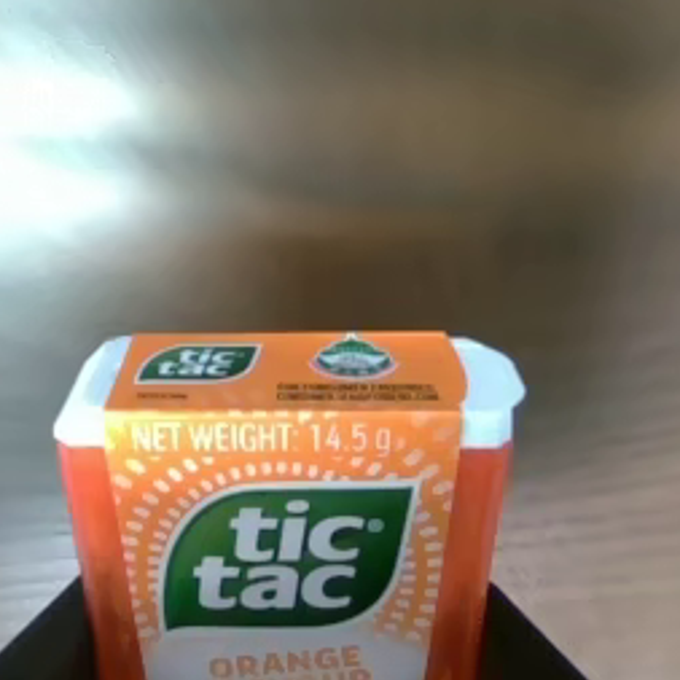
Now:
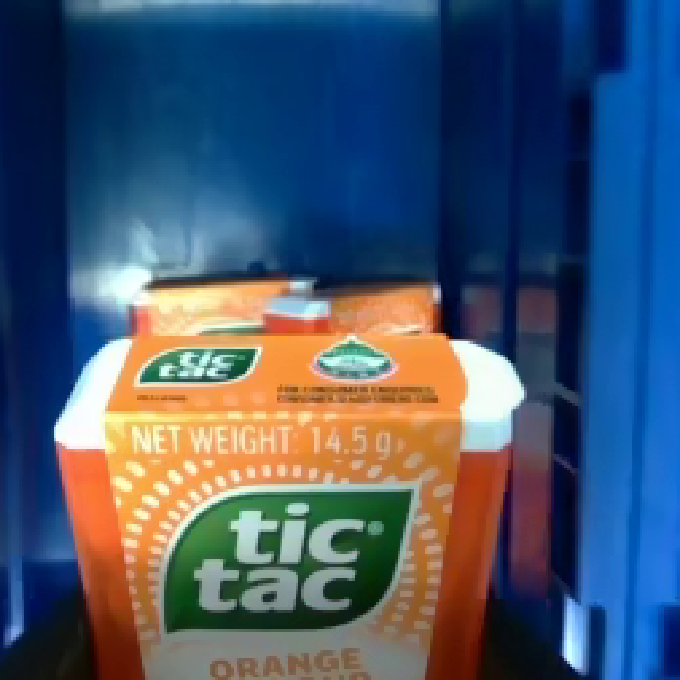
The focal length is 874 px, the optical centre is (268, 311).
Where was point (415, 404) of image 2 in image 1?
moved
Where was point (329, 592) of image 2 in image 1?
moved
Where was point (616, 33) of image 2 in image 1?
out of view
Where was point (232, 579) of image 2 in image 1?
moved
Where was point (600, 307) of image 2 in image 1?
out of view
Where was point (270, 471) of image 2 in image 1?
moved
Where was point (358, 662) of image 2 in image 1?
moved
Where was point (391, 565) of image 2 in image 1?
moved
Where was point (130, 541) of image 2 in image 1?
moved
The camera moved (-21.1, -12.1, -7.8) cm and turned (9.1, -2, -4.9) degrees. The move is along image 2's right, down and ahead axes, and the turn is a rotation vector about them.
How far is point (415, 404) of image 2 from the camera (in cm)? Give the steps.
Same point in image 1: it moved, so can't triangulate
Depth by eye ≈ 7.2 cm
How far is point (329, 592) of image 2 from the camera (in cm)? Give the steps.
Same point in image 1: it moved, so can't triangulate
Depth by eye ≈ 7.6 cm
